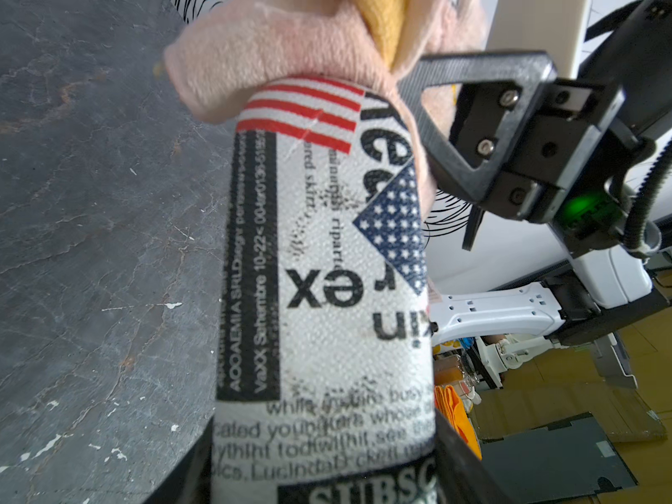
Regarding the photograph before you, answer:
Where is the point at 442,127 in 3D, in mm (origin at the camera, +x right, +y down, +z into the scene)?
(50, -54, 133)

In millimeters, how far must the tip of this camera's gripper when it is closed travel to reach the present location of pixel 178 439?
213

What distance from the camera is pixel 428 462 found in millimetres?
75

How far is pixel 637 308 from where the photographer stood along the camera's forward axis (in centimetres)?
41.7

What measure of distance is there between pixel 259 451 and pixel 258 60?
94mm

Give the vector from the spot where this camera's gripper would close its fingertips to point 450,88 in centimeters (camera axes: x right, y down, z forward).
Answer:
(5.2, -11.8, 3.0)

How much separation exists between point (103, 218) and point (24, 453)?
0.579 ft

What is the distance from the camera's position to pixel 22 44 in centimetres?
27.6

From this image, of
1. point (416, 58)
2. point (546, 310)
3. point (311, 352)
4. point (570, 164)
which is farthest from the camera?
point (546, 310)

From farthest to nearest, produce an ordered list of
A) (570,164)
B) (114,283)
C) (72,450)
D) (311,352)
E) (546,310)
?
(546,310)
(114,283)
(72,450)
(570,164)
(311,352)

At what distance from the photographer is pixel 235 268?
0.072 metres

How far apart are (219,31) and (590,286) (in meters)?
0.534

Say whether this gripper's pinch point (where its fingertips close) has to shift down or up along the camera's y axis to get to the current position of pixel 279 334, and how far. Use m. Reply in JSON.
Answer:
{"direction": "up", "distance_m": 0.032}

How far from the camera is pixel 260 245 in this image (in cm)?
7.3

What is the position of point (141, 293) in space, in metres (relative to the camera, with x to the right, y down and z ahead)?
(-0.183, 0.037, 0.261)

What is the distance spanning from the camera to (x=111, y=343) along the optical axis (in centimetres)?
22.5

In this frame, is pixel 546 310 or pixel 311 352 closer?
pixel 311 352

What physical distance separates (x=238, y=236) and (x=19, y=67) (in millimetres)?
372

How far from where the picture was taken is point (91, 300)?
0.227 meters

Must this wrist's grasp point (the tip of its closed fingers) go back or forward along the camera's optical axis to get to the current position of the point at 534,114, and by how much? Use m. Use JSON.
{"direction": "forward", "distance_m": 0.047}

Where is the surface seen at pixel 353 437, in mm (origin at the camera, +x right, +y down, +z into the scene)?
(4, 43, 69)

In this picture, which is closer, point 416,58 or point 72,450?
point 416,58

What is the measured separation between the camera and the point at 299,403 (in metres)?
0.068

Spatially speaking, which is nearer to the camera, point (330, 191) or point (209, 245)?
point (330, 191)

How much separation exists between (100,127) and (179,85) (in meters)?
0.314

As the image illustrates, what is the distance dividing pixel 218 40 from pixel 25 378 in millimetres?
239

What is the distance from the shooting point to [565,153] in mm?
133
